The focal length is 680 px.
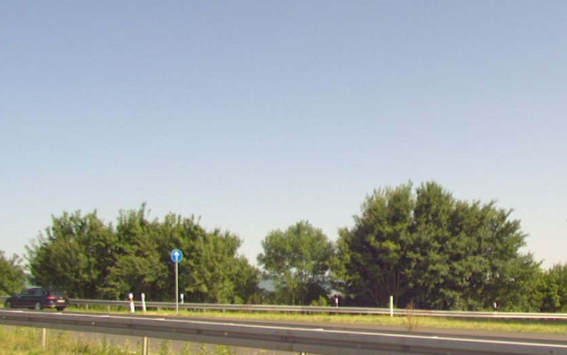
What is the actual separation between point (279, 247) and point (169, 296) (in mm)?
10318

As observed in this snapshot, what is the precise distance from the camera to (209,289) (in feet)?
158

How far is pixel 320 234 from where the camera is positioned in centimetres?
4905

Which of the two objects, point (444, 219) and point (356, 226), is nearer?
point (444, 219)

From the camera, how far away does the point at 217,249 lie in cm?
4796

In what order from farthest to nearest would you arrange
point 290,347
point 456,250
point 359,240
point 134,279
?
point 134,279 → point 359,240 → point 456,250 → point 290,347

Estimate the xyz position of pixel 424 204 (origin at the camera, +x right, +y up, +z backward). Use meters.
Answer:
(9.28, -1.72, -44.11)

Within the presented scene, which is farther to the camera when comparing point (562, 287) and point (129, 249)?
point (129, 249)

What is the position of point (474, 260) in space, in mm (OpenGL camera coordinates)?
(12652, -5281, -43593)

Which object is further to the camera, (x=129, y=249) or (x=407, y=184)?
(x=129, y=249)

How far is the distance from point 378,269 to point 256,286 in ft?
33.3

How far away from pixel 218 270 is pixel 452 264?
16.2m

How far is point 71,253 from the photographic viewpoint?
52.2m

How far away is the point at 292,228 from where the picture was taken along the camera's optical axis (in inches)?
1921

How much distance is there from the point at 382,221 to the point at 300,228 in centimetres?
702

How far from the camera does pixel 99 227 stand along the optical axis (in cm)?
5481

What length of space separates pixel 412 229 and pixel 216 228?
16.5 metres

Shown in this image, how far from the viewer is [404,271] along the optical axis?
165ft

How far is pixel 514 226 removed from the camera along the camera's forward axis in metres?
44.5

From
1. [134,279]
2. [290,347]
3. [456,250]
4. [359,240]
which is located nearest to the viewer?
[290,347]

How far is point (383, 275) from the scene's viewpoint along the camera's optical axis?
44.4m

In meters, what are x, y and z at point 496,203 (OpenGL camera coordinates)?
(14.21, -1.61, -44.23)

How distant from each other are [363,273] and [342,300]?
4.38 metres
